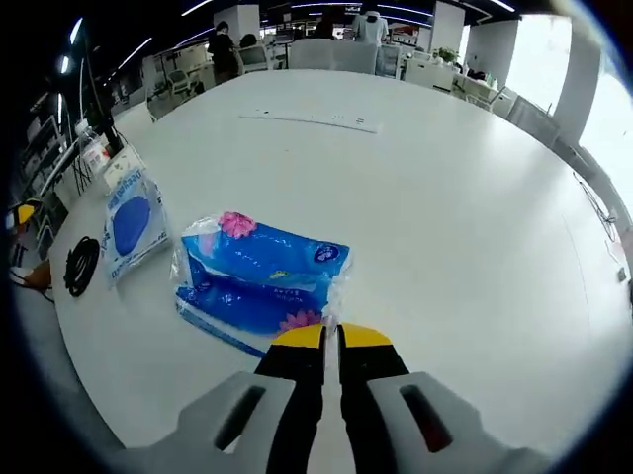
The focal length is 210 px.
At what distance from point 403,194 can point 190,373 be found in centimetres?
28.1

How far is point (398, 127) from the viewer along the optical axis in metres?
0.34

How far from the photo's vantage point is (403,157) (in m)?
0.28

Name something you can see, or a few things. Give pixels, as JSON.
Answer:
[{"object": "coiled black cable", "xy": [79, 265]}, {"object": "blue tissue pack", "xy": [261, 277]}]

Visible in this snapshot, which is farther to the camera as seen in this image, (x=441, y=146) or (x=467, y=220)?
(x=441, y=146)

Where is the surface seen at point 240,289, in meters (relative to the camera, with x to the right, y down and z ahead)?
(-0.058, 0.040, 0.129)

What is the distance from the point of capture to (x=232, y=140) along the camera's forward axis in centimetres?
31.4

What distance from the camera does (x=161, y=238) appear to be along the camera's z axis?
167 millimetres

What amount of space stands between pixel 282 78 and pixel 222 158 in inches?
23.16

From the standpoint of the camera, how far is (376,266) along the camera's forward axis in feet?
0.57

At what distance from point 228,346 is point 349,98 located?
54.2 cm

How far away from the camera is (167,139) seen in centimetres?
35.9

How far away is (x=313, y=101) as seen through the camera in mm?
424

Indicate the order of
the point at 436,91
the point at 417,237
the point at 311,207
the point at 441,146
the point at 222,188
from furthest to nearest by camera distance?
the point at 436,91 > the point at 441,146 > the point at 222,188 > the point at 311,207 > the point at 417,237

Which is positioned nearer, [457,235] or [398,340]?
[398,340]

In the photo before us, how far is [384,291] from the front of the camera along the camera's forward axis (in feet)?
0.53

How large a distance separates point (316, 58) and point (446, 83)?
10.774 ft

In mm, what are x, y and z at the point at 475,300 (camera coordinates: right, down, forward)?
(139, 65, 150)
